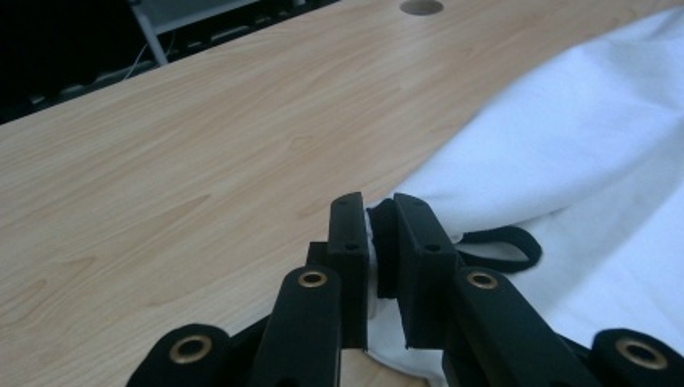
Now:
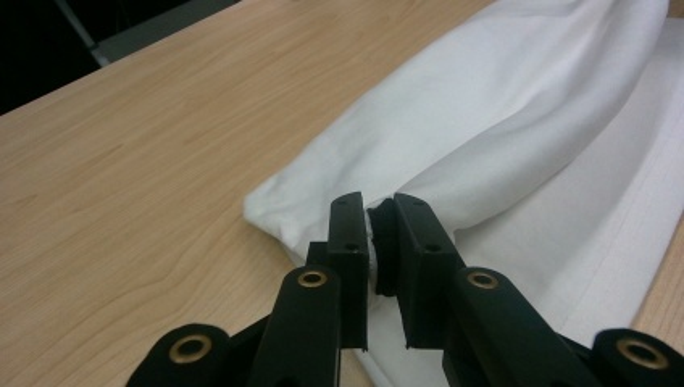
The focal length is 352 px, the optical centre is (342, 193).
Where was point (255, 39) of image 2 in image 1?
[370, 62]
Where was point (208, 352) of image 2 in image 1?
on the gripper
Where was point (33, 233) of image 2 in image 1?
[91, 331]
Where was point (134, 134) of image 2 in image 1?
[225, 182]
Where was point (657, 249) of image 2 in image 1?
out of view
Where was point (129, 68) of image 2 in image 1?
[209, 70]
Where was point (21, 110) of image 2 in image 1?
[75, 105]
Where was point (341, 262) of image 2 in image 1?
on the gripper
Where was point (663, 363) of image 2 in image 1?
on the gripper
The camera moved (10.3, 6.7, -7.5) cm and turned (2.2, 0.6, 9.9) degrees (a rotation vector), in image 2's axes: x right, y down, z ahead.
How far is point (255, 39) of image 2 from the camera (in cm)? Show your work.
Same point in image 1: (370, 62)
Lens distortion: small
Corrected for the turn = (370, 62) rotated by (-2.2, -0.6, -9.9) degrees = (345, 75)
Parallax in x = 345 - 255 = 90 px
Pixels from centre = 345 - 342 = 3 px
Depth = (focal length * move right - pixels from centre * move ahead) / parallax = (352 * 10.3 - 3 * (-7.5)) / 90 = (3625.6 - (-22.5)) / 90 = 3648.1 / 90 = 40.5 cm
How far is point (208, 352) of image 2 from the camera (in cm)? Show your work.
Same point in image 1: it moves with the camera, so can't triangulate
Depth by eye: about 5.6 cm
